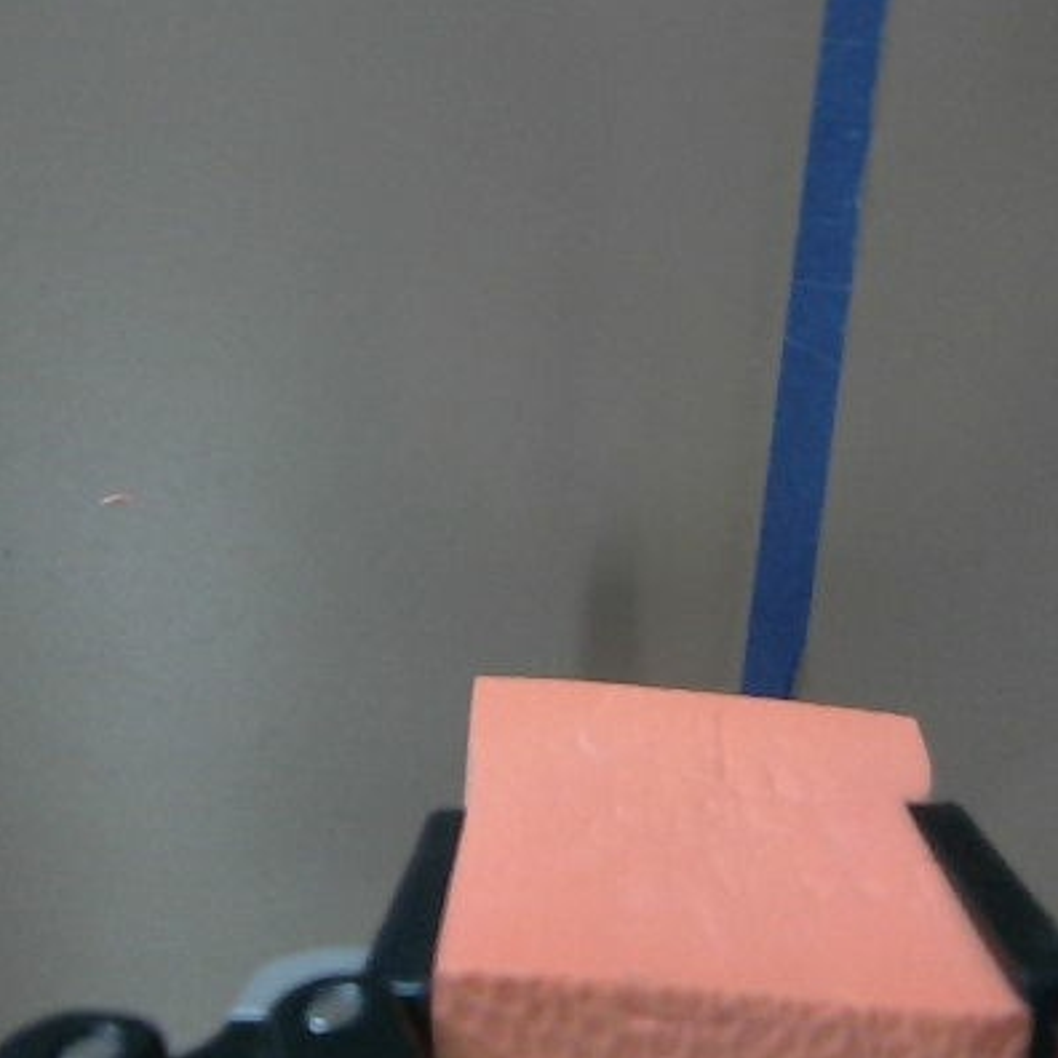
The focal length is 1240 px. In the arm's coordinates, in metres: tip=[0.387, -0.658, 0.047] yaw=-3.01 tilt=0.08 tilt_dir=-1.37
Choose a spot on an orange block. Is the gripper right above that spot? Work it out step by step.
Orange block: pixel (698, 877)
Spot straight below the gripper: (693, 873)
Gap right in the picture: about 0.000 m
Gap up in the picture: about 0.007 m
Picture right, in the arm's axes = (cos(yaw), sin(yaw)) = (cos(-3.01), sin(-3.01)) = (-0.991, -0.131)
Picture up, in the arm's axes = (-sin(yaw), cos(yaw)) = (0.131, -0.991)
Move = gap right * picture right + gap up * picture up = 0.000 * (-0.991, -0.131) + 0.007 * (0.131, -0.991) = (0.001, -0.007) m
Target = tip + move = (0.387, -0.658) + (0.001, -0.007) = (0.388, -0.665) m
Distance to move = sqrt(0.001^2 + (-0.007)^2) = 0.007 m
Lined up (within 0.02 m)? 0.007 < 0.02, so yes
